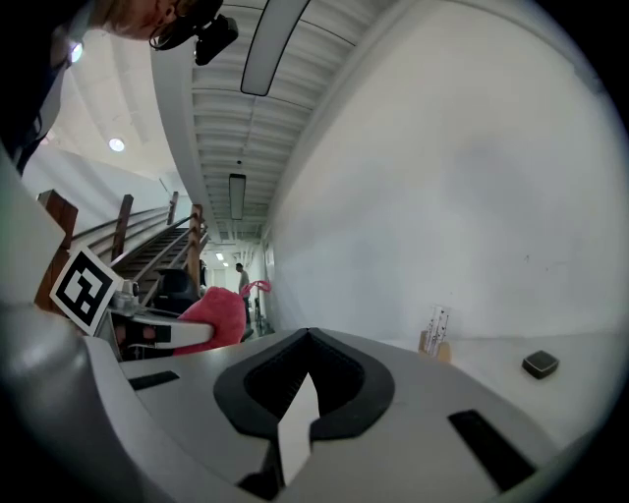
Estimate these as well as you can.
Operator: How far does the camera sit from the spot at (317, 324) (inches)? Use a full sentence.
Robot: Along the camera's viewing axis, the spot at (317, 324) is 44.9 in out.
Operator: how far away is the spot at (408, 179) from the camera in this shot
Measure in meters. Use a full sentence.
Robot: The camera is separated from the spot at (408, 179) by 0.468 m.
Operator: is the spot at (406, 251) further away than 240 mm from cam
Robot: Yes.
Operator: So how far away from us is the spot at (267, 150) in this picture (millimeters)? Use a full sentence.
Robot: From where the picture was taken, the spot at (267, 150) is about 1499 mm away.
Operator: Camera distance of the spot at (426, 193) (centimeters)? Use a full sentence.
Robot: In this image, the depth of the spot at (426, 193) is roughly 41.7 cm.
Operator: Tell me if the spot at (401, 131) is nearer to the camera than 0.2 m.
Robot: No.
